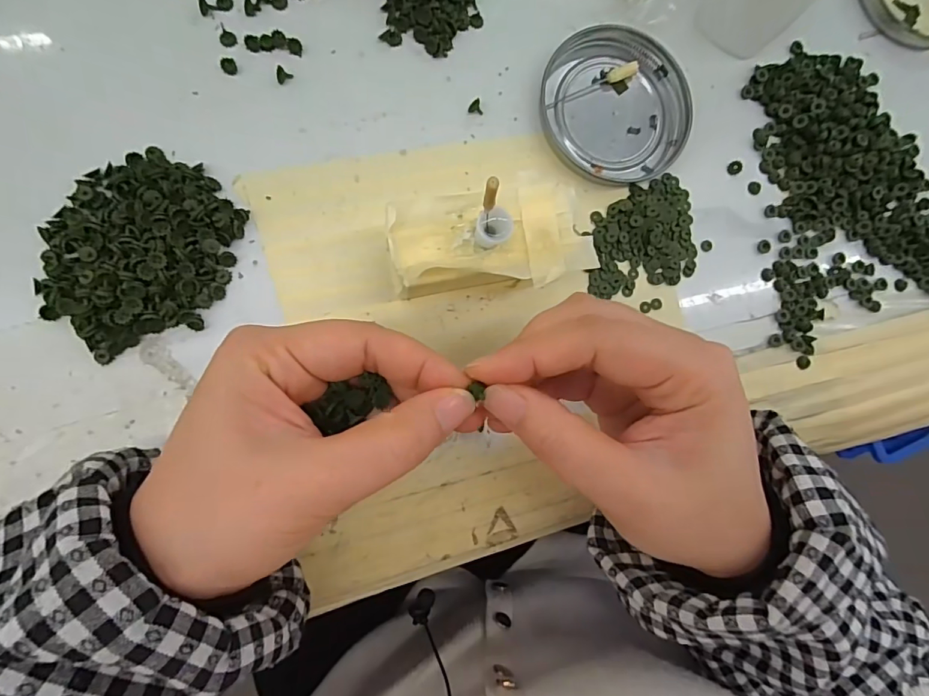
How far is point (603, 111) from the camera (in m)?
0.238
